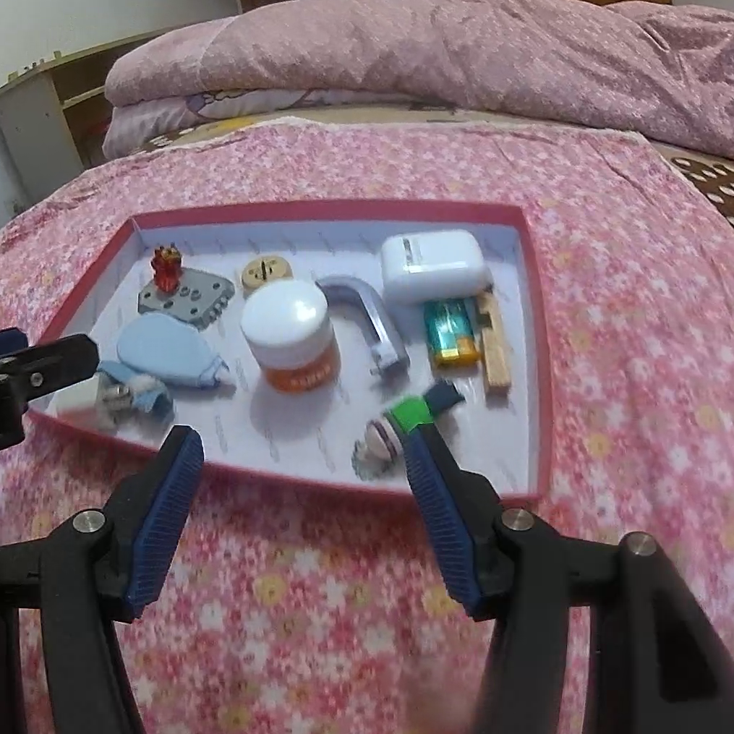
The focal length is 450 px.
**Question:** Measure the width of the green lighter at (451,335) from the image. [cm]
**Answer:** 2.4 cm

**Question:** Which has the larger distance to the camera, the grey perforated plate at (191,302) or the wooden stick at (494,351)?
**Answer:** The grey perforated plate

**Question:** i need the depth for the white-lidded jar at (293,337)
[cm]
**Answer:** 18.9 cm

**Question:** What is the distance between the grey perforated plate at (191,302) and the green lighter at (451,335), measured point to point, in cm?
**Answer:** 15.7 cm

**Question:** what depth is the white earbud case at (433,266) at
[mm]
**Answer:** 216 mm

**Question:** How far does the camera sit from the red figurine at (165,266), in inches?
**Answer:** 11.2 in

